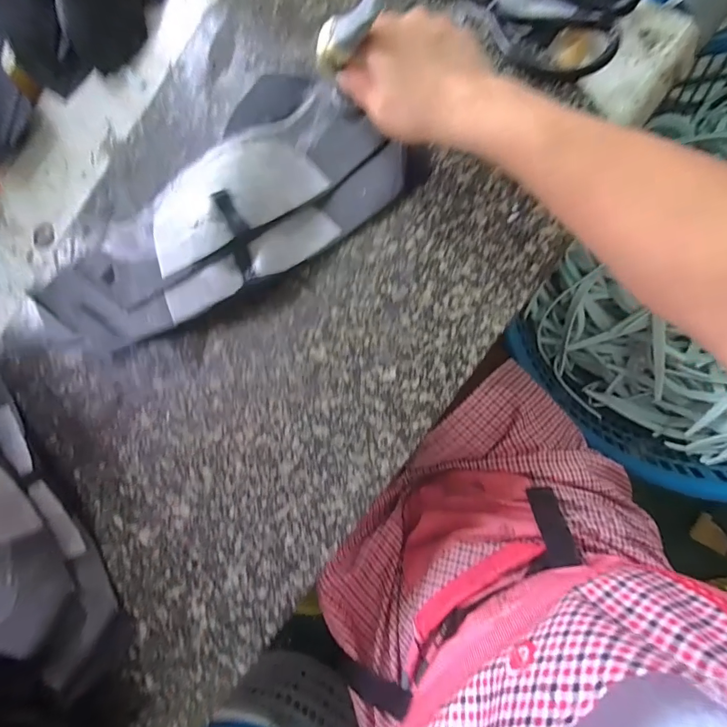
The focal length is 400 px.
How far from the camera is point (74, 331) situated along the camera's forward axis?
0.375m

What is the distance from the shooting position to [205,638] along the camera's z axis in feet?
1.125

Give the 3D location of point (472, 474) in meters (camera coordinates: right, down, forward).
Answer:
(0.117, 0.119, 0.425)

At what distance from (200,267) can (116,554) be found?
0.272m

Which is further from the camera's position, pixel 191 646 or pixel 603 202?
pixel 191 646

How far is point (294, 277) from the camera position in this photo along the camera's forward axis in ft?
1.110

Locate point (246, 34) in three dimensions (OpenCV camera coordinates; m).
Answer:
(-0.105, -0.295, 0.354)

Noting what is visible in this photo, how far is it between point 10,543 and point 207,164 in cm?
35.2

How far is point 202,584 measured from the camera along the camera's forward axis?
34.6 cm

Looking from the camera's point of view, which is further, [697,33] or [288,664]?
[288,664]

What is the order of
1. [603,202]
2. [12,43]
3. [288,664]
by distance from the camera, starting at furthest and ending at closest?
[288,664] → [12,43] → [603,202]

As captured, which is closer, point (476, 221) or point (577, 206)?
point (577, 206)

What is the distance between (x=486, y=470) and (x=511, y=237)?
239 mm

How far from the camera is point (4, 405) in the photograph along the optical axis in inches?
14.49

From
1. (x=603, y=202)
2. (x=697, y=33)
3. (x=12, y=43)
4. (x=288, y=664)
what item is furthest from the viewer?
(x=288, y=664)

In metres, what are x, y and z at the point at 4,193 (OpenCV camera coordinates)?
(-0.388, -0.184, 0.427)

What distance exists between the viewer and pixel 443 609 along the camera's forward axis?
36.0 centimetres

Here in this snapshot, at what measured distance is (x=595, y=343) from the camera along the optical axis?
541 millimetres

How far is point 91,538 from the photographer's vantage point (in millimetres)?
363

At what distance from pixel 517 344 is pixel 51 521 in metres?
0.516

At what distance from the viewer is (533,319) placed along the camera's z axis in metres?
0.563

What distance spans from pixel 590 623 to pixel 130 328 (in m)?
0.390

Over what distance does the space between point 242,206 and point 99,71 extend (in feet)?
0.859
